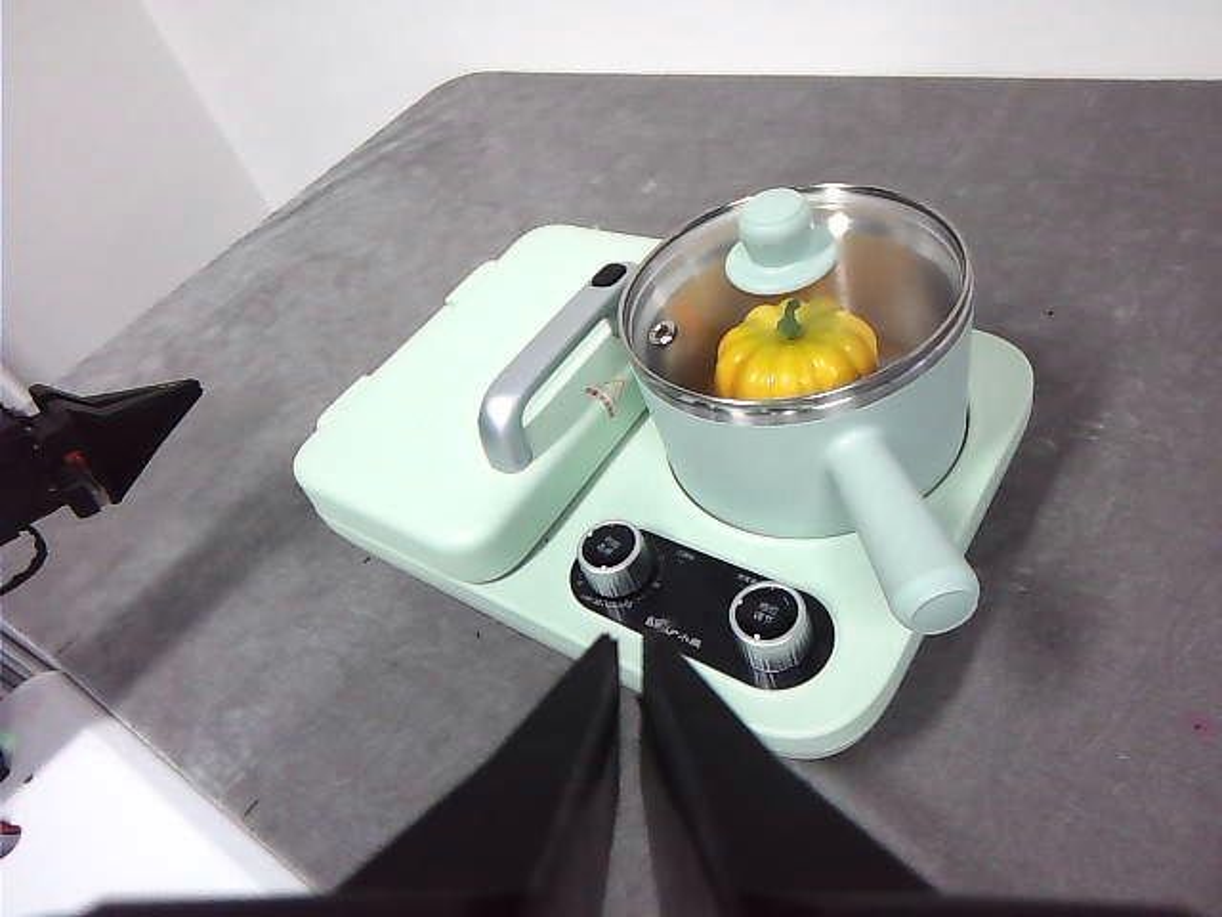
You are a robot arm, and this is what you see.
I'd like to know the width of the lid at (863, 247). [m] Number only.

0.099

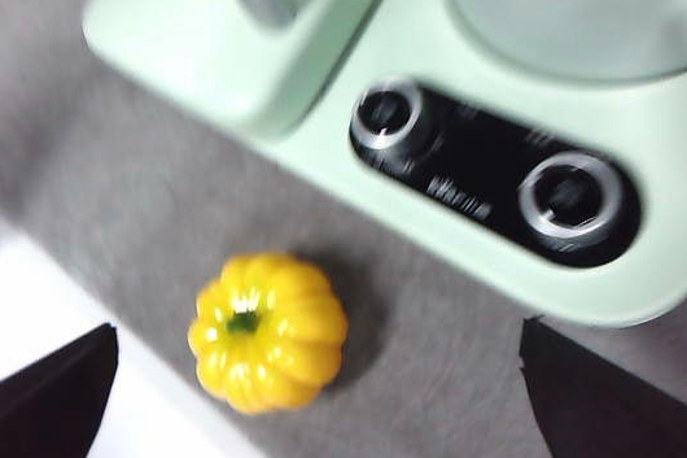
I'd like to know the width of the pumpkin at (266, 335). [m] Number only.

0.082

